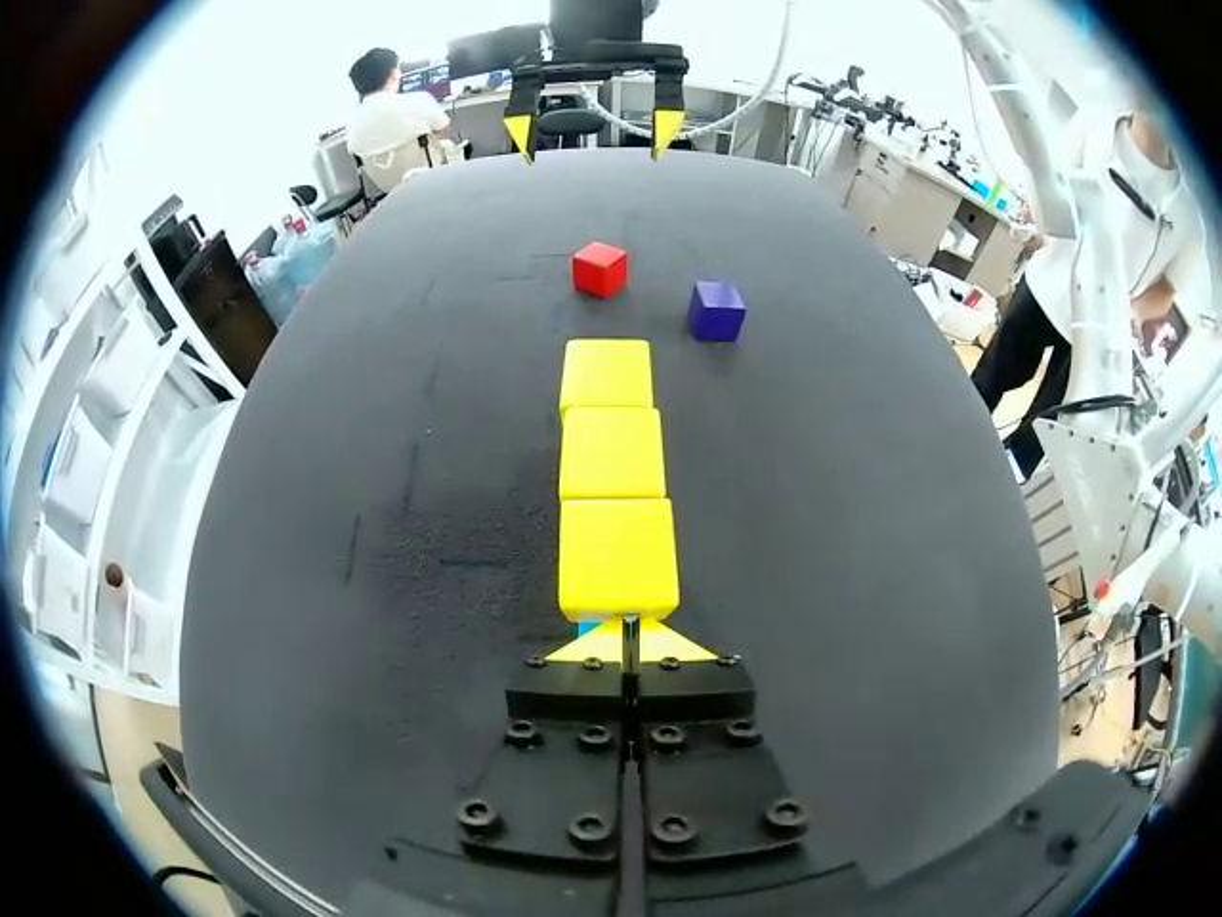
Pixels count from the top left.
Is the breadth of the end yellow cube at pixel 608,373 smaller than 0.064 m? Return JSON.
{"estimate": true}
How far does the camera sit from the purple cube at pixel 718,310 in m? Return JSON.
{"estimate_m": 0.248}
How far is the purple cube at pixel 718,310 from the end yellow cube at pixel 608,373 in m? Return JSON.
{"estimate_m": 0.151}
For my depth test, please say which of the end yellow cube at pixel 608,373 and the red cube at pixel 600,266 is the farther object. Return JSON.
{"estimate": "red cube"}
